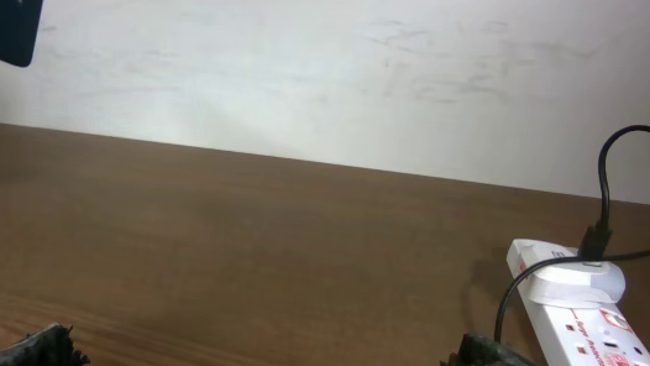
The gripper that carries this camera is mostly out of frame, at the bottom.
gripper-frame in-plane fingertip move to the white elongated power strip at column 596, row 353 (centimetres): right 23 / down 14
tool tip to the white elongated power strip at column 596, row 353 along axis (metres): 0.14
